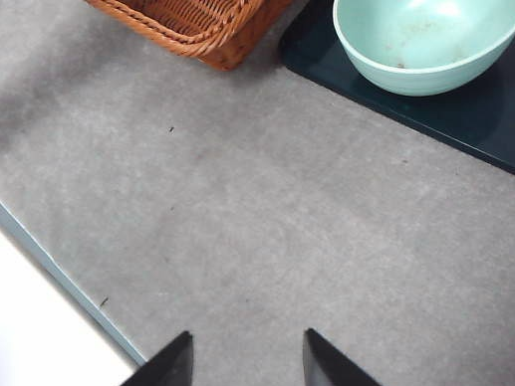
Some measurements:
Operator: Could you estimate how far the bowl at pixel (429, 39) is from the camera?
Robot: 0.338 meters
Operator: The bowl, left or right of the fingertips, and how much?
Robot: 0.137 meters right
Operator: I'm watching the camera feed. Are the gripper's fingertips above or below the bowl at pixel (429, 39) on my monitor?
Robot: below
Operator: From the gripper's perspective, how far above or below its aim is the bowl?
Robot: 0.088 meters up
